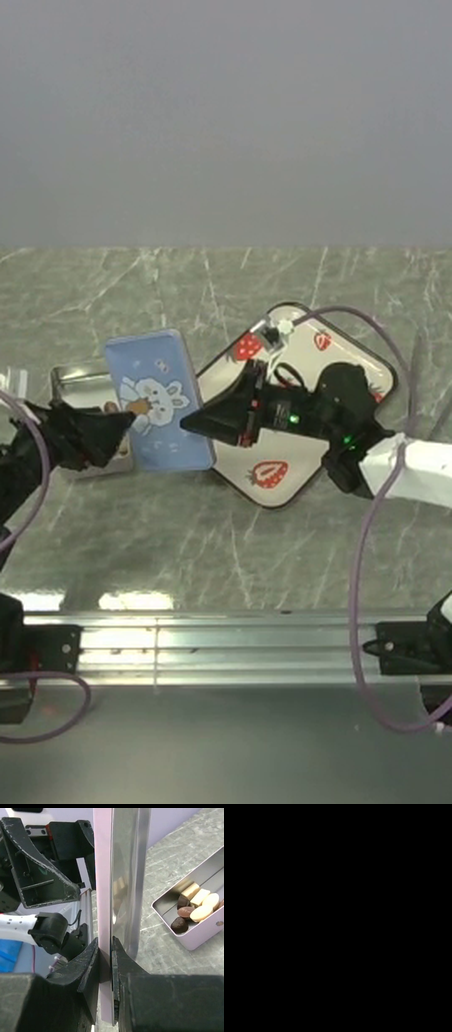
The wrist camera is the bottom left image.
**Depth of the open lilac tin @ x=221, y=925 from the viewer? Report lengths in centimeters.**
30.3

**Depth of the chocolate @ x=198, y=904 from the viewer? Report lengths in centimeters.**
34.9

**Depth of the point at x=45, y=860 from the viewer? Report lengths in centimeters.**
18.9

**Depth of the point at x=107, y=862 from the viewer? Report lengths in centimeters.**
9.2

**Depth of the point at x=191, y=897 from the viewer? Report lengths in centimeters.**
37.5

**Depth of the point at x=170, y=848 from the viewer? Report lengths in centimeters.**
54.9

